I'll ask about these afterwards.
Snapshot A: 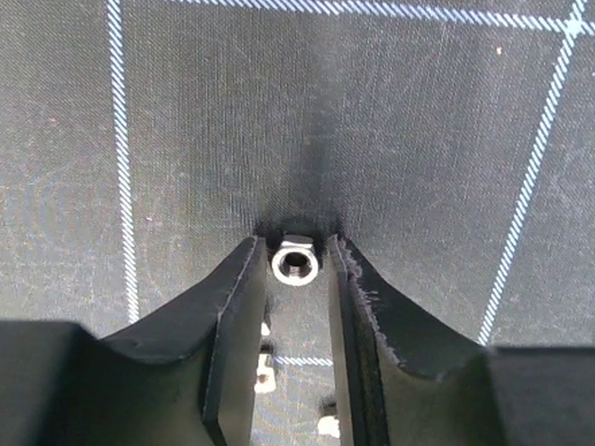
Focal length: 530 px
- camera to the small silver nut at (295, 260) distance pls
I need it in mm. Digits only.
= 153
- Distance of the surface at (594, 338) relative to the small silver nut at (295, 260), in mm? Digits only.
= 95
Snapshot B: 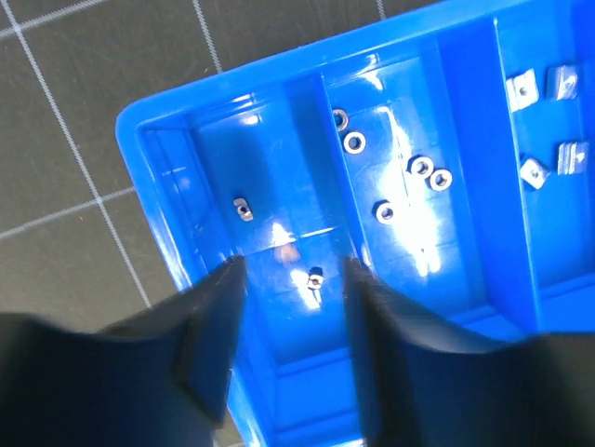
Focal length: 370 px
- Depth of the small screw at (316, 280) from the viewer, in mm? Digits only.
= 252
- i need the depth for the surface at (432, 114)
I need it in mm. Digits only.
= 228
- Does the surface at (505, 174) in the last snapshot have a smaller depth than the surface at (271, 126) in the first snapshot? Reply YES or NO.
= NO
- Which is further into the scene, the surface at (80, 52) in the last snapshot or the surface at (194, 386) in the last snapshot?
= surface at (80, 52) in the last snapshot
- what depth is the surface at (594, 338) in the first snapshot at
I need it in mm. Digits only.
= 162
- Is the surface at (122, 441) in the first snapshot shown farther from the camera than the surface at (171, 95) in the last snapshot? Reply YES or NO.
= NO
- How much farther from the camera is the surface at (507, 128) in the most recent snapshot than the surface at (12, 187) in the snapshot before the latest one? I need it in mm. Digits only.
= 33
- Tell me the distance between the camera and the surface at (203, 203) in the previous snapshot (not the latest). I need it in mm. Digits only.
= 146
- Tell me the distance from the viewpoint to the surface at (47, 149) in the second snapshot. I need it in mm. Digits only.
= 229
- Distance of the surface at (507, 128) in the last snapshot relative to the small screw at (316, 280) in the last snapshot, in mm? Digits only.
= 146
